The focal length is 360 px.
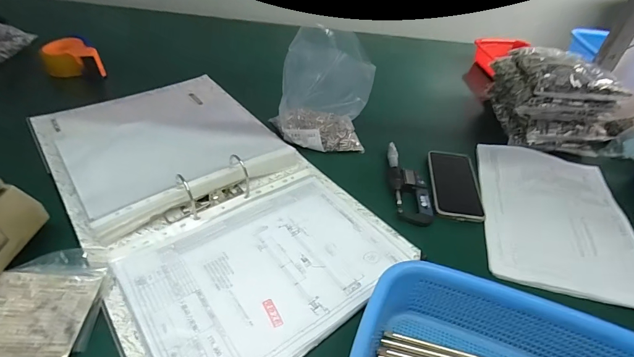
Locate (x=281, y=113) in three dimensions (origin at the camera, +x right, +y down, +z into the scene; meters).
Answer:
(-0.062, -0.113, 0.619)

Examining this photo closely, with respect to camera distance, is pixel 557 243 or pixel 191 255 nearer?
pixel 191 255

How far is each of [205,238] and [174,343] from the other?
5.34 inches

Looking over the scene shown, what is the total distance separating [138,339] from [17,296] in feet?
0.452

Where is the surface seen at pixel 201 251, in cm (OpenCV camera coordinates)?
(-14.4, 9.1, 44.7)

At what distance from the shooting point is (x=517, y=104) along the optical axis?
62.0 cm

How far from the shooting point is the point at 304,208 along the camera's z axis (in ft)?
1.677

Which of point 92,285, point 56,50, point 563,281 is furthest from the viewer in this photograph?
point 56,50

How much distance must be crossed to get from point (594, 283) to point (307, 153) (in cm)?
44.1

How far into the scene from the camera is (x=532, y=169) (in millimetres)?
597

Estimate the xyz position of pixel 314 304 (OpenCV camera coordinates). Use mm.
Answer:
(-3, 142, 401)

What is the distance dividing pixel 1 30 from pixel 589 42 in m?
1.328

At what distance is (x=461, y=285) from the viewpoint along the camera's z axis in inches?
15.21

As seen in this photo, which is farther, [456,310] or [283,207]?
[283,207]

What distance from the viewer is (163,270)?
421 millimetres

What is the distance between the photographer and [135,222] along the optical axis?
0.463m

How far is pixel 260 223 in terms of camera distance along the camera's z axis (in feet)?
1.599

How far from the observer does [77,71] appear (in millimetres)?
758

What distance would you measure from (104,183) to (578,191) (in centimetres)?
71.9

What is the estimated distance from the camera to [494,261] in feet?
1.551

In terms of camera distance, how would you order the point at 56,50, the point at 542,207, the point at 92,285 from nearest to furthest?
the point at 92,285 < the point at 542,207 < the point at 56,50

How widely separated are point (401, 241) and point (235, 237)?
22.0 cm

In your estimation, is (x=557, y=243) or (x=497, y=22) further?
(x=497, y=22)
